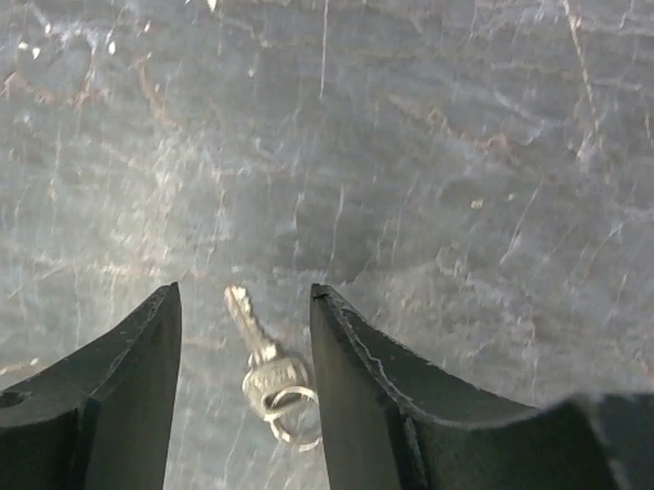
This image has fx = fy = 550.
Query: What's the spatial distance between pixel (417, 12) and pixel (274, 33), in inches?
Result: Approximately 2.0 in
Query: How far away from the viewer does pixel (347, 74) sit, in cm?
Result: Approximately 20.1 cm
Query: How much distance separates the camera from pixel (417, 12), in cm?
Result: Approximately 19.9 cm
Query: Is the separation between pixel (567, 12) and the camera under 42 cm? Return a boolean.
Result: True
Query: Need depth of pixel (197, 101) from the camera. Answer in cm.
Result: Approximately 20.2 cm
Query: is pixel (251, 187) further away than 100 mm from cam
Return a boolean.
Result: True
